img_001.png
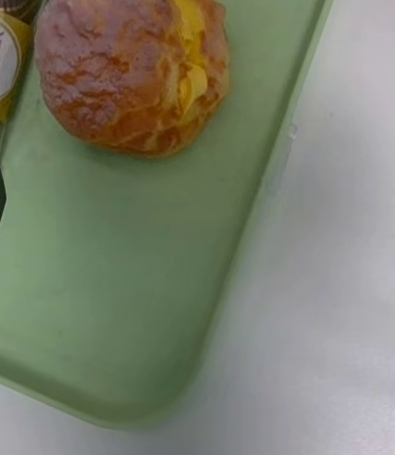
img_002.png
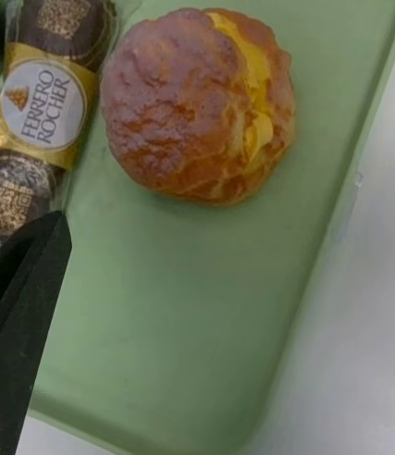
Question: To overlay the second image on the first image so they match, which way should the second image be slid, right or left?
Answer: Left.

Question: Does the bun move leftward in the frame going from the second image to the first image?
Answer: Yes.

